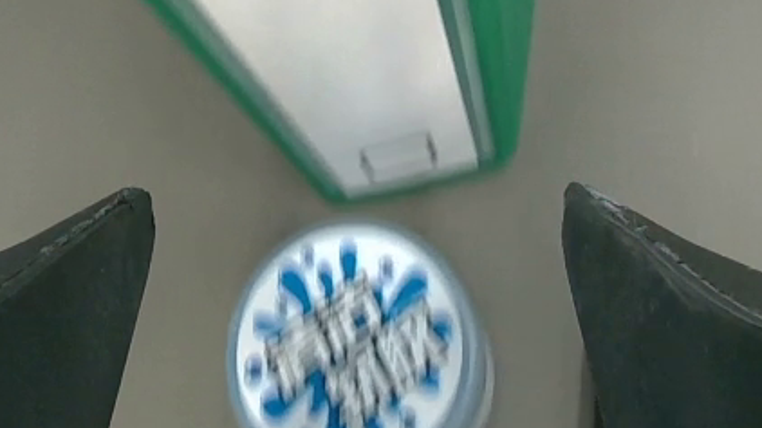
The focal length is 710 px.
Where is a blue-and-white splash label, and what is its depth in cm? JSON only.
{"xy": [349, 336], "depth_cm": 17.4}
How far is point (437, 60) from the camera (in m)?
0.18
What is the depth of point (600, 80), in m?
0.26
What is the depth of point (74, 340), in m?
0.11
